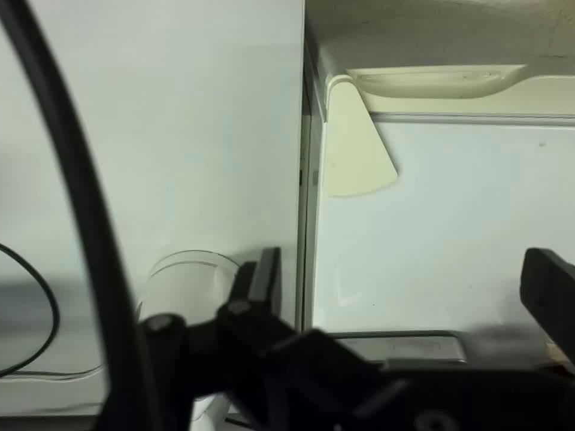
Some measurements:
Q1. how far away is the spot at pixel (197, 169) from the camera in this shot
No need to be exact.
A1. The spot at pixel (197, 169) sits about 58 centimetres away.

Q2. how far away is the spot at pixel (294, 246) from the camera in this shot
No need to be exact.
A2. The spot at pixel (294, 246) sits about 64 centimetres away.

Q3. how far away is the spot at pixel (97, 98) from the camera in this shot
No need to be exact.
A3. The spot at pixel (97, 98) sits about 54 centimetres away.

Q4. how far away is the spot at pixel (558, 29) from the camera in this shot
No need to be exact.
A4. The spot at pixel (558, 29) sits about 46 centimetres away.

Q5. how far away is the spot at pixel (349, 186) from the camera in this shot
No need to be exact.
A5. The spot at pixel (349, 186) sits about 42 centimetres away.

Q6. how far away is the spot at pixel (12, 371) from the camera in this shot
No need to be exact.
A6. The spot at pixel (12, 371) sits about 86 centimetres away.

